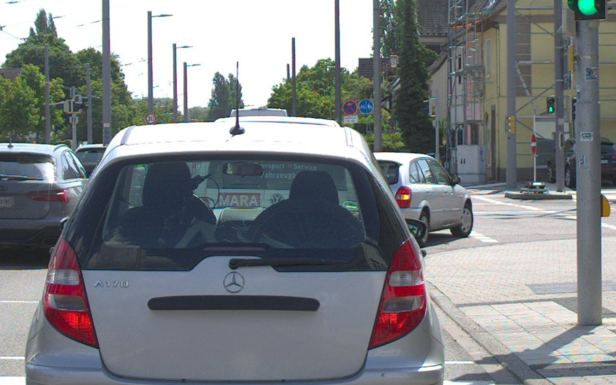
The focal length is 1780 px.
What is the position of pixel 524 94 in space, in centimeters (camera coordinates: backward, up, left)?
(-6124, 334, -746)

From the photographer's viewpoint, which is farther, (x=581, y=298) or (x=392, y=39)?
(x=392, y=39)

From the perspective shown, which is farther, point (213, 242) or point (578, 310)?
point (578, 310)

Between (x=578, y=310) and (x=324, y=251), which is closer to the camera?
(x=324, y=251)

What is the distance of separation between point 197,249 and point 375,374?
130 centimetres

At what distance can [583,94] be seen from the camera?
58729mm

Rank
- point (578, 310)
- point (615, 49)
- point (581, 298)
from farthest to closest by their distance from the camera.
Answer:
1. point (615, 49)
2. point (581, 298)
3. point (578, 310)

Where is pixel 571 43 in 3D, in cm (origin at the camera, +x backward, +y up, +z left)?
(-5854, 487, -868)

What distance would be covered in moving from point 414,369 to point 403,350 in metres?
0.11

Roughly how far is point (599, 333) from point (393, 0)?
2322 inches

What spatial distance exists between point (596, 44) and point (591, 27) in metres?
0.66

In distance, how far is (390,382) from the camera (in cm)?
689

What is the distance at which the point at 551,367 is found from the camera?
11772 millimetres

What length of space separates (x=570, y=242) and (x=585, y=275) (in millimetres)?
7235

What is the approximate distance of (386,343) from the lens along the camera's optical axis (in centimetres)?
689

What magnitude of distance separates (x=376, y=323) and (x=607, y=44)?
60884mm

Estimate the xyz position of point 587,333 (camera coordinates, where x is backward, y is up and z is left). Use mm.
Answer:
(-13821, -1085, -2165)

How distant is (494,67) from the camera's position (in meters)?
71.4

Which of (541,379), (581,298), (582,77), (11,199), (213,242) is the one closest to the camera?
(213,242)

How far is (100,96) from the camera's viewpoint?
61.2 meters

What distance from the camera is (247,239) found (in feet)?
25.7

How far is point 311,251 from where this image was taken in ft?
22.5

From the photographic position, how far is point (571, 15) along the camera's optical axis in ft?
192
